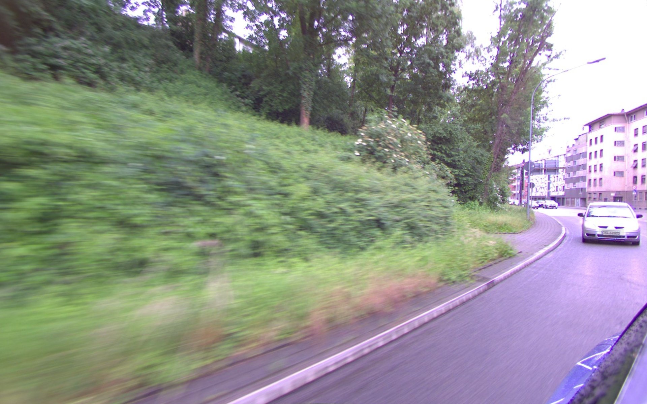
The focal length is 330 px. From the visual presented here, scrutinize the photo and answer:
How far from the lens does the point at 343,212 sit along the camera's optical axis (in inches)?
238

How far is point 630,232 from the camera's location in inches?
467

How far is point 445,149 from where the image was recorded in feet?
72.1

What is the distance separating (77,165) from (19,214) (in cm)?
81

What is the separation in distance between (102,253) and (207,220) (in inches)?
48.0

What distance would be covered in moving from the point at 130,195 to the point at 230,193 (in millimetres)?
1349

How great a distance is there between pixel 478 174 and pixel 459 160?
157 cm

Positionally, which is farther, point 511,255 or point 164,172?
point 511,255

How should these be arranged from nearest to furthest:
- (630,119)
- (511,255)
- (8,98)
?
1. (8,98)
2. (511,255)
3. (630,119)

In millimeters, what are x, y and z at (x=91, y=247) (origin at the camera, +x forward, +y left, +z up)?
(3537, 2411, -502)

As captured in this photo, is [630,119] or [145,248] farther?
[630,119]

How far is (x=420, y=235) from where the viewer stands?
23.8 feet

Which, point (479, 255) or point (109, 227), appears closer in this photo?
point (109, 227)

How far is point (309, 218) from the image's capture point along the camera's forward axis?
18.6 ft

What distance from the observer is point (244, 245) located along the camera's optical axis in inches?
196

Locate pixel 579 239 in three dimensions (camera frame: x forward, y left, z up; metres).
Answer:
(13.52, -10.52, -1.60)

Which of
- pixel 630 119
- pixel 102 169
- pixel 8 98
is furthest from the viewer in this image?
pixel 630 119

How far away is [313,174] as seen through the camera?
21.3ft

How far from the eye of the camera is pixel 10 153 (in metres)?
3.38

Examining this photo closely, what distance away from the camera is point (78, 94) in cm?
535

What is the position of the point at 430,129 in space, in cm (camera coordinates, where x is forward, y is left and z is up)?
(2180, -724, 433)

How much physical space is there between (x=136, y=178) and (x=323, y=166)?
12.4 ft

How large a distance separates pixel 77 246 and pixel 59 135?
5.19ft
